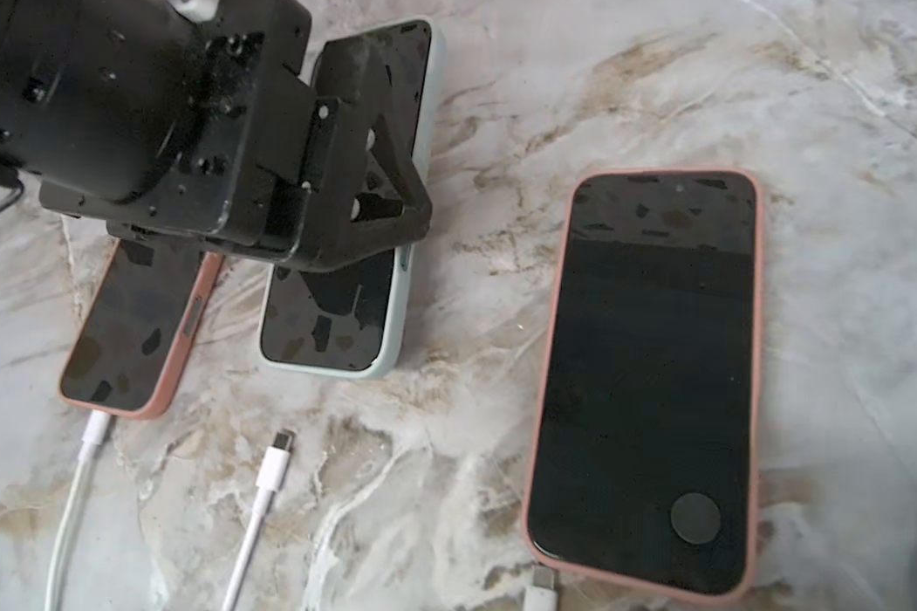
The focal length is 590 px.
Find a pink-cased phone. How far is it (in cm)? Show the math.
Pixel: (644, 376)
Opposite edges: (637, 586), (652, 171)
Size in pixels = sqrt((652 - 637)^2 + (586 - 171)^2) = 415 px
True size ≈ 14.6 cm
Depth = focal length * true size / size in pixels = 590 * 14.6 / 415 = 20.8 cm
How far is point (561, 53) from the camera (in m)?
0.30
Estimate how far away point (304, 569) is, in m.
0.23
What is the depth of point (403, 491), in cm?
23.4
